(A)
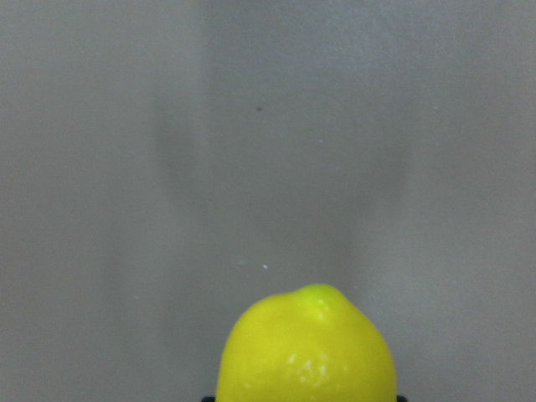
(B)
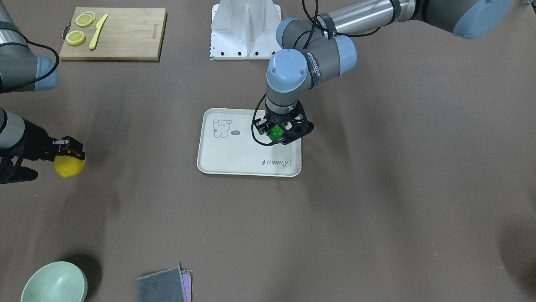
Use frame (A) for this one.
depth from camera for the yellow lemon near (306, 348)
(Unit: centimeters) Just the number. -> 14.2
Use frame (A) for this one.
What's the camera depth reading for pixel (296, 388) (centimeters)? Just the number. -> 13.4
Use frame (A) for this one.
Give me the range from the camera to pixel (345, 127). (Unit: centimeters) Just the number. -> 22.4
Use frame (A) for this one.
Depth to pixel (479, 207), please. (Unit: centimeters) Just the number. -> 22.0
